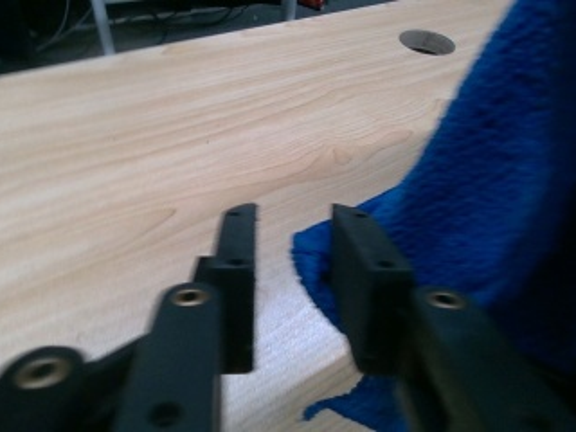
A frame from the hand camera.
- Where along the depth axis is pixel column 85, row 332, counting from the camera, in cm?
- 15.2 centimeters
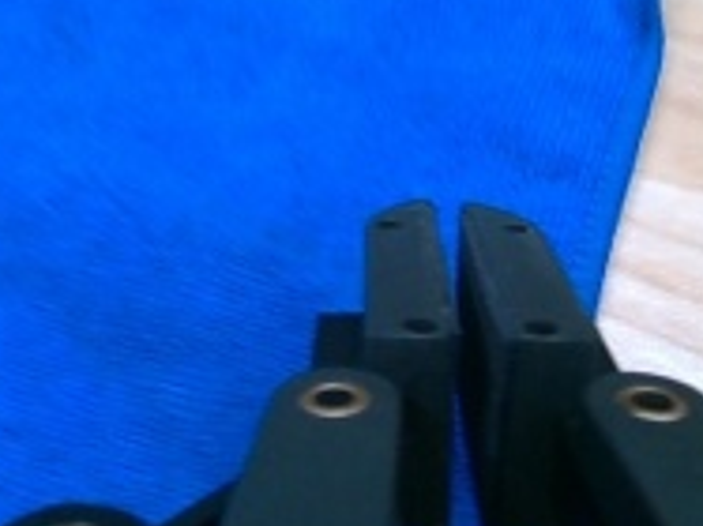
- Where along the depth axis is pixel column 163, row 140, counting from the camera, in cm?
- 16.1 centimeters
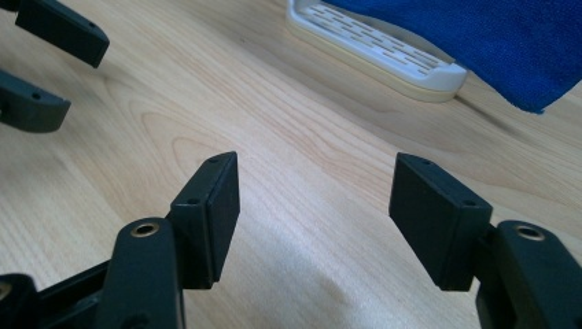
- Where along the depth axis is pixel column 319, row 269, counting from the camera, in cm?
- 12.9 centimeters
